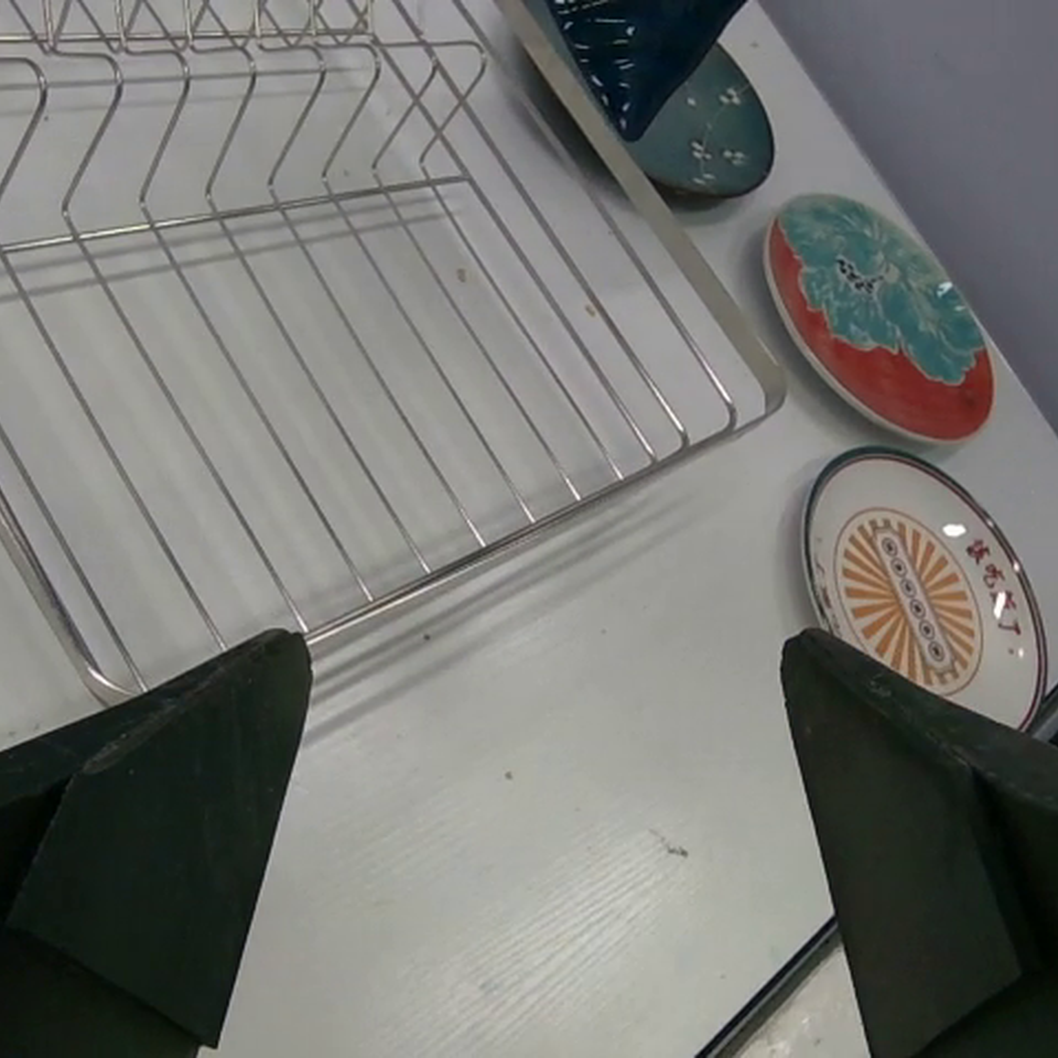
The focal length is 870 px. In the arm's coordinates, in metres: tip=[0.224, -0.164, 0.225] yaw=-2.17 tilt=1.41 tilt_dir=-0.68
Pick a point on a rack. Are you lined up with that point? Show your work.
Rack: at (311, 289)
Spot straight below the gripper: (300, 837)
Gap right in the picture ≈ -0.034 m
Gap up in the picture ≈ 0.258 m
Picture right, in the arm's axes = (cos(yaw), sin(yaw)) = (cos(-2.17), sin(-2.17)) = (-0.564, -0.826)
Picture up, in the arm's axes = (-sin(yaw), cos(yaw)) = (0.826, -0.564)
Move = gap right × picture right + gap up × picture up = -0.034 × (-0.564, -0.826) + 0.258 × (0.826, -0.564) = (0.232, -0.117) m
Target = tip + move = (0.224, -0.164) + (0.232, -0.117) = (0.456, -0.281) m
Length of the move = √(0.232² + (-0.117)²) = 0.260 m
Lined up (within 0.02 m)? 0.260 ≥ 0.02, so no
